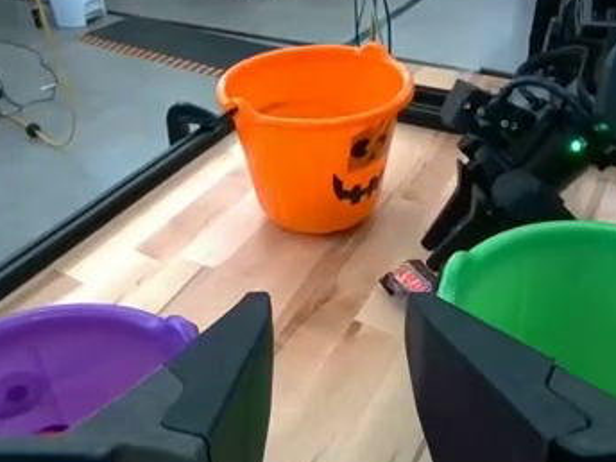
Is pixel 479,190 set back farther from the camera than pixel 337,13? Answer yes or no.
Answer: No
Is pixel 167,36 set back farther from the camera than pixel 380,285? Answer yes or no.
Answer: Yes
Is pixel 190,9 set back farther from the camera than pixel 2,332? Answer yes or no.
Answer: Yes
depth from camera for pixel 176,145
Report lengths in cm. Tell me briefly.
Answer: About 66.0cm from the camera.
